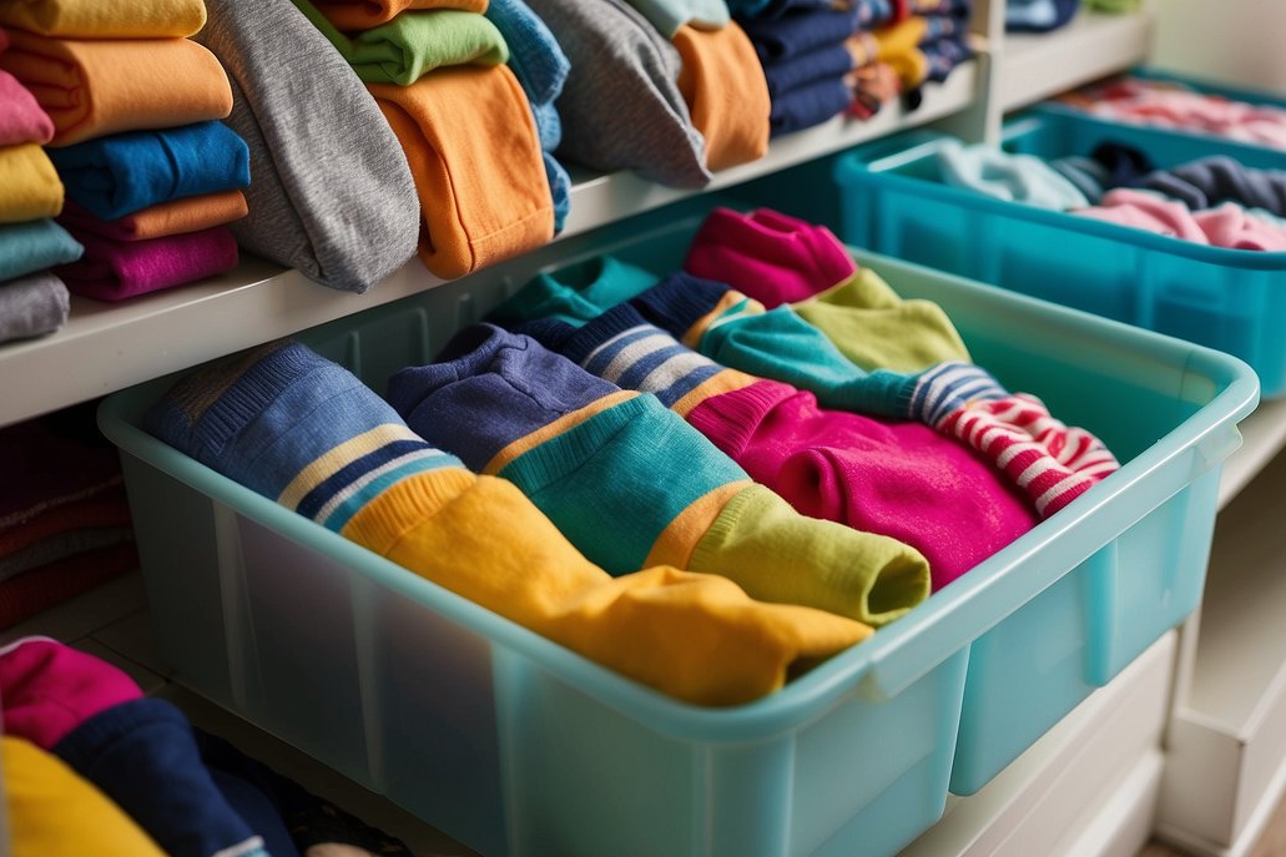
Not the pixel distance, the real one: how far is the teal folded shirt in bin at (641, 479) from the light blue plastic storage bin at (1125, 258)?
~15.0 inches
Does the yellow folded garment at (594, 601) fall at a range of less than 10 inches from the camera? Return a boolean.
false
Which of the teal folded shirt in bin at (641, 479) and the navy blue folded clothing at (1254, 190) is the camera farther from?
the navy blue folded clothing
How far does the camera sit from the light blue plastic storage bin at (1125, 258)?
~46.6 inches
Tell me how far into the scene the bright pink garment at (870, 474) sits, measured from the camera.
~37.4 inches
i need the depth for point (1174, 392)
~41.8 inches
